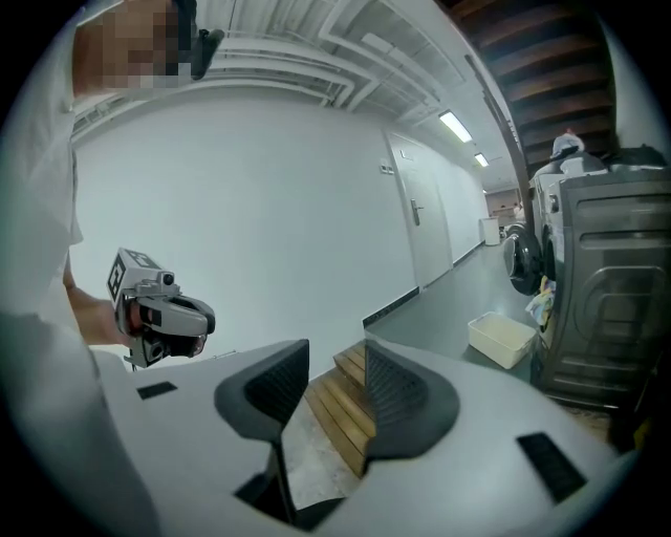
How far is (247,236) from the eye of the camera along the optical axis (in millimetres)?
923

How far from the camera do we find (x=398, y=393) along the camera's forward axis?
0.065m

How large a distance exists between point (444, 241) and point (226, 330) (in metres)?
2.830

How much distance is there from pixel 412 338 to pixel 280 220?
129.9cm

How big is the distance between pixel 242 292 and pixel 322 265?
1.905 ft

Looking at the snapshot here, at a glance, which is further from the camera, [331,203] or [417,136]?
[417,136]

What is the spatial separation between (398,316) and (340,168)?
4.868 ft

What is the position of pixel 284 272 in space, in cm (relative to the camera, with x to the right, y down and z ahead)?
(-34.9, 5.0, 104.0)

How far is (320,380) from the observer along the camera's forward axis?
1105 mm

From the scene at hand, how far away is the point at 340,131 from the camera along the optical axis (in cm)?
127.7

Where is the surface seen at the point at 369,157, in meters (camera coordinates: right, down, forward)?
(0.347, -1.114, 1.446)

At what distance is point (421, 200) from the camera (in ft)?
6.200

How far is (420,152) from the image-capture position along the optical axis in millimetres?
1996

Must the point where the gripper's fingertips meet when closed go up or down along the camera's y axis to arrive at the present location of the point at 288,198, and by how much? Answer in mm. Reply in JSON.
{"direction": "up", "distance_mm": 523}

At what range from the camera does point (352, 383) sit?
0.991 metres

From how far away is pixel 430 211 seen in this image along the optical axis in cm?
198.7

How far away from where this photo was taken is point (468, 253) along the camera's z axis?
2758 millimetres

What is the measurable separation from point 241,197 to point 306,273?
0.678 meters

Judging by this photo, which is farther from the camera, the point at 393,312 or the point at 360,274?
the point at 393,312

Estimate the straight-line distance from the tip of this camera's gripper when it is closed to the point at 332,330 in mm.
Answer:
1213

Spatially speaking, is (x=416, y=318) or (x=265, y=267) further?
(x=416, y=318)

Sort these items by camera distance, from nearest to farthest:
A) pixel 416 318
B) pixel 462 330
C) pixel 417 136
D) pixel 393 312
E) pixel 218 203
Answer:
pixel 218 203 < pixel 462 330 < pixel 416 318 < pixel 393 312 < pixel 417 136

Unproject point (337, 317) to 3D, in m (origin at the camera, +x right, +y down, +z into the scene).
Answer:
(0.007, 0.424, 1.240)

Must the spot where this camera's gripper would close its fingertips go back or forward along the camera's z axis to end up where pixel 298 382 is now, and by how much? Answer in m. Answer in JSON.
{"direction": "back", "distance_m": 0.025}

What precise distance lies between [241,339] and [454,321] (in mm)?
1608

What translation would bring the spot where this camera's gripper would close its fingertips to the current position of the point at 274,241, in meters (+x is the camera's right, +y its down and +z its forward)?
(-0.405, -0.206, 0.898)

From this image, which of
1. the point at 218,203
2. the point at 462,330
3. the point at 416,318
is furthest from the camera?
the point at 416,318
